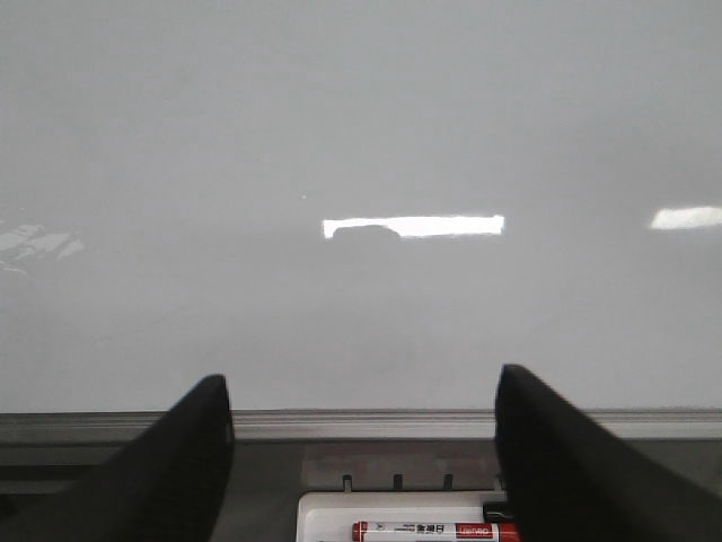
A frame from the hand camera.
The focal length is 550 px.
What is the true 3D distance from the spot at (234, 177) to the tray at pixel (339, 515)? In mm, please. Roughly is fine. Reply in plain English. Straight-line distance, the spot at (234, 177) to the tray at pixel (339, 515): 278 mm.
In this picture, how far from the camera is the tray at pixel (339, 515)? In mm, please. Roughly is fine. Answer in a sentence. Relative to the camera, the tray at pixel (339, 515) sits at a depth of 437 mm.
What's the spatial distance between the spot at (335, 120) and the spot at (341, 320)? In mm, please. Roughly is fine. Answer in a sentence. As the crow flies, the spot at (335, 120) to the spot at (341, 320) is 118 mm.
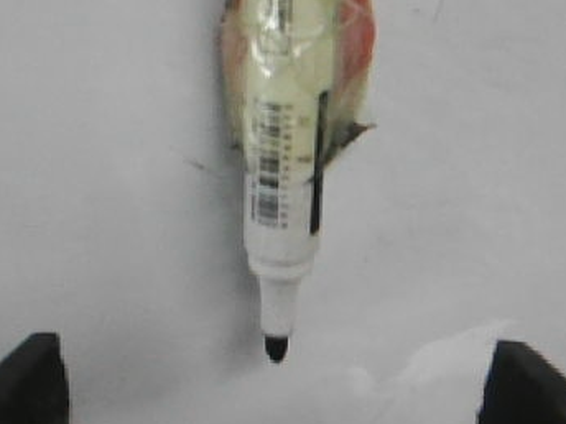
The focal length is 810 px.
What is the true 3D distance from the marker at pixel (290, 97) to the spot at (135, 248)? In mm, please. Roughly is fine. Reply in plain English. Straight-line distance, the marker at pixel (290, 97) to the spot at (135, 248): 52 mm.
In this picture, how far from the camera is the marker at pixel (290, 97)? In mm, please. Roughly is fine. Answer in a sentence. Relative to the camera, the marker at pixel (290, 97) sits at a depth of 137 mm.
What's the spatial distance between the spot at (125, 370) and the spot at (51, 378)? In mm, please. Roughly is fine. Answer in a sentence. As the crow flies, the spot at (125, 370) to the spot at (51, 378) is 74 mm.
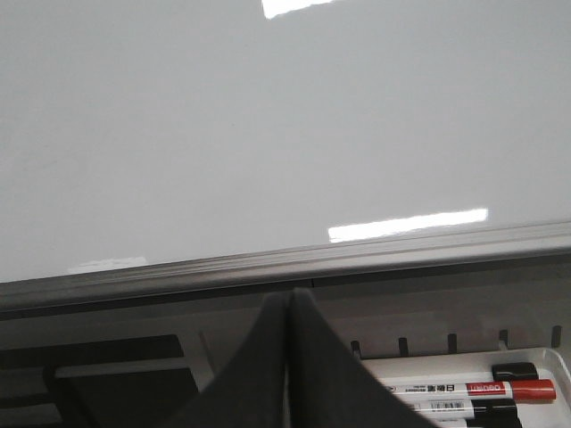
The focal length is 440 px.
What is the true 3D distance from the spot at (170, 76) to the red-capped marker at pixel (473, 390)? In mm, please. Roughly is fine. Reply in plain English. Straight-line distance, the spot at (170, 76) to the red-capped marker at pixel (473, 390): 338 mm.
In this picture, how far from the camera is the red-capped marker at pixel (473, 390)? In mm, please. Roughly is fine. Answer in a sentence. Relative to the camera, the red-capped marker at pixel (473, 390) sits at a depth of 349 mm.
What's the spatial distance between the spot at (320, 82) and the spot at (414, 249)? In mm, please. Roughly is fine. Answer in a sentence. As the crow flies, the spot at (320, 82) to the spot at (414, 249) is 131 mm.
